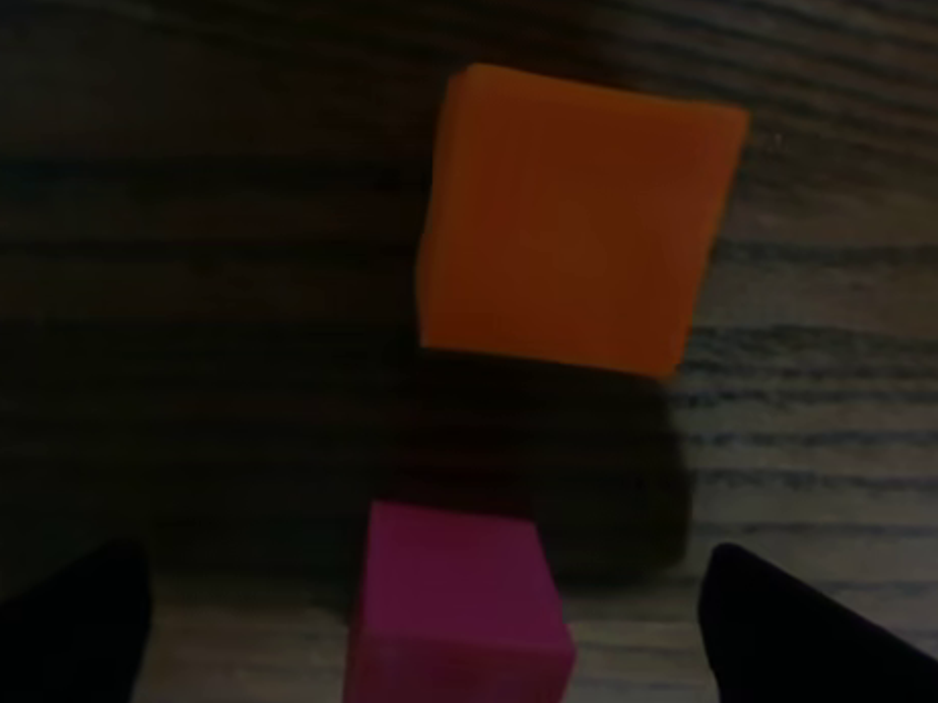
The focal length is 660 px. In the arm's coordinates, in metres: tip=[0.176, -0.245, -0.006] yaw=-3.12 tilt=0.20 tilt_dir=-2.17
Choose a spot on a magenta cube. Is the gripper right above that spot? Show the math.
Magenta cube: pixel (461, 641)
Where the gripper would land: (419, 584)
Error right in the image ≈ 0.004 m
Error up in the image ≈ 0.006 m (as if seen from straight overhead; perspective puts the point's pixel below the landing spot)
Image right, in the arm's axes = (cos(yaw), sin(yaw)) = (cos(-3.12), sin(-3.12)) = (-1.000, -0.022)
Image up, in the arm's axes = (-sin(yaw), cos(yaw)) = (0.022, -1.000)
Move = error right * image right + error up * image up = 0.004 * (-1.000, -0.022) + 0.006 * (0.022, -1.000) = (-0.004, -0.006) m
Goal = tip + move = (0.176, -0.245) + (-0.004, -0.006) = (0.172, -0.251) m
Length of the move = sqrt((-0.004)^2 + (-0.006)^2) = 0.007 m
Lined up (within 0.02 m)? 0.007 < 0.02, so yes
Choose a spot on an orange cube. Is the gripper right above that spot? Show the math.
Orange cube: pixel (583, 169)
Where the gripper would land: (419, 584)
Error right in the image ≈ 0.013 m
Error up in the image ≈ 0.060 m
Image right, in the arm's axes = (cos(yaw), sin(yaw)) = (cos(-3.12), sin(-3.12)) = (-1.000, -0.022)
Image up, in the arm's axes = (-sin(yaw), cos(yaw)) = (0.022, -1.000)
Move = error right * image right + error up * image up = 0.013 * (-1.000, -0.022) + 0.060 * (0.022, -1.000) = (-0.012, -0.060) m
Goal = tip + move = (0.176, -0.245) + (-0.012, -0.060) = (0.164, -0.305) m
Length of the move = sqrt((-0.012)^2 + (-0.060)^2) = 0.061 m
Lined up (within 0.02 m)? 0.061 >= 0.02, so no
